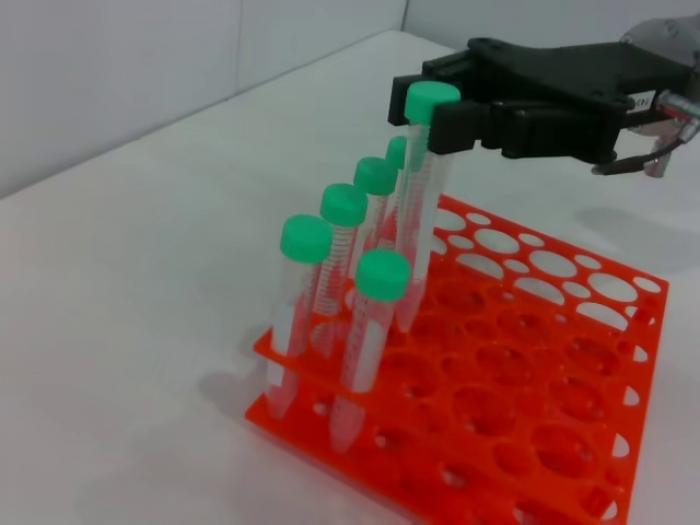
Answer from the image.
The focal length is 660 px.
Q: Distance of point (439, 308) from camera < 10 centimeters? Return JSON.
A: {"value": false}
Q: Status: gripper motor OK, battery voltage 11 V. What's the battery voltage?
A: The battery voltage is 11 V.
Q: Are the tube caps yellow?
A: No, the caps are green.
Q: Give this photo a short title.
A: Gripper Holding a Green-Capped Tube
Q: Is point (197, 400) less than 20 centimeters out from the lens? Return JSON.
A: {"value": false}
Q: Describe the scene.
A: A black robotic gripper holds a clear tube with a green cap over a red rack. Several similar tubes stand in the rack, and many of its holes are empty. The rack sits on a plain white surface.
